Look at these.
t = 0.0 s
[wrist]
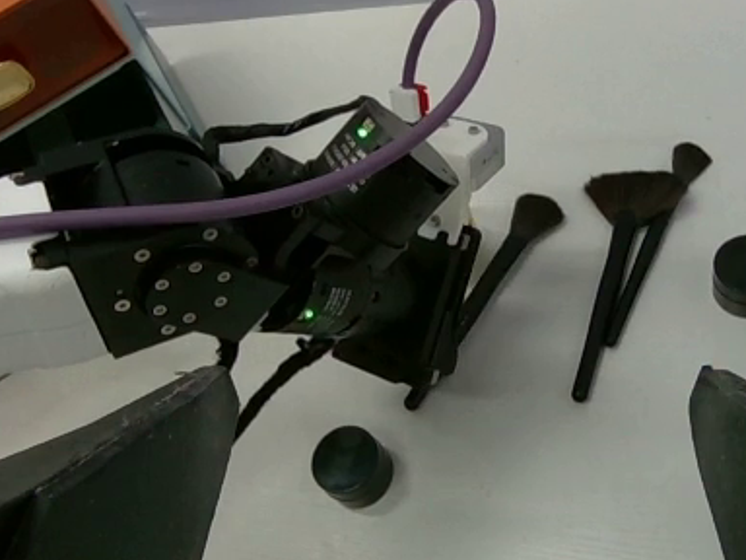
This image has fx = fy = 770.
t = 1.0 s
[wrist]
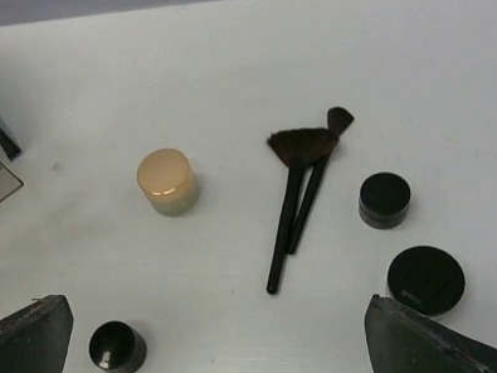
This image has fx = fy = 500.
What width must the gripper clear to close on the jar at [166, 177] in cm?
5.3
